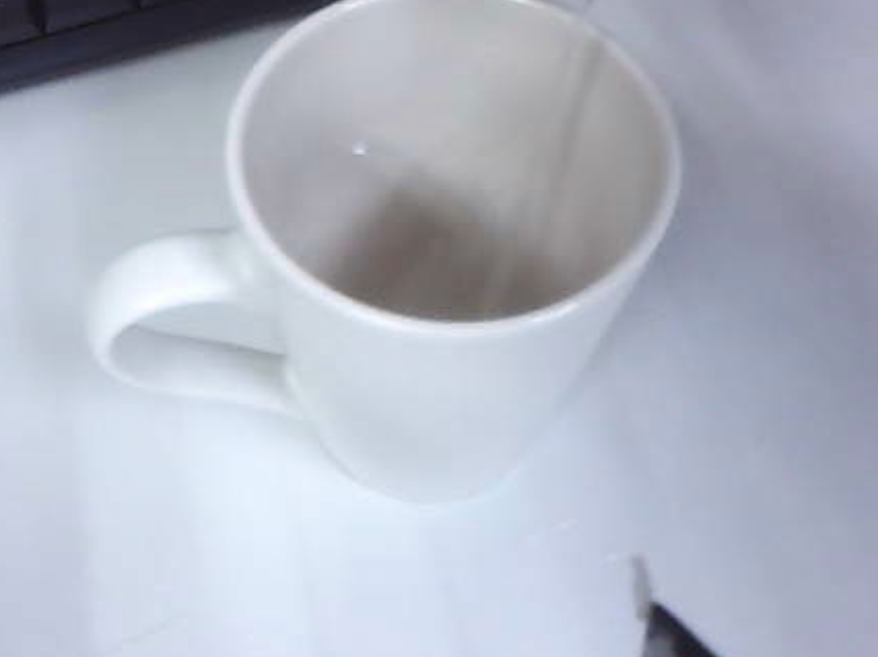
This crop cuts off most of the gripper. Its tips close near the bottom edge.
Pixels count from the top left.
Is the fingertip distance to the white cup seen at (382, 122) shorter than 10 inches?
yes
